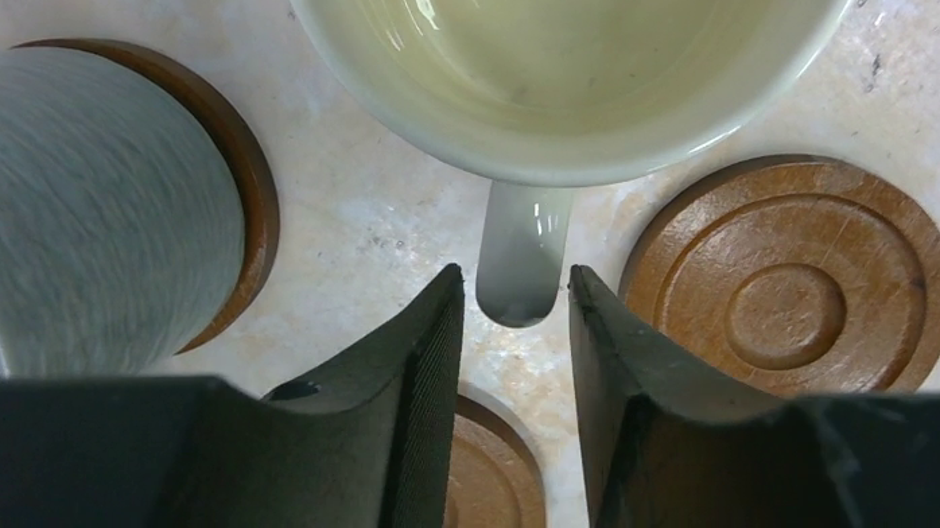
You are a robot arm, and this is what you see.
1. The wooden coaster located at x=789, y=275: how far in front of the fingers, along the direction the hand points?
0.024 metres
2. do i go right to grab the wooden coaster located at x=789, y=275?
yes
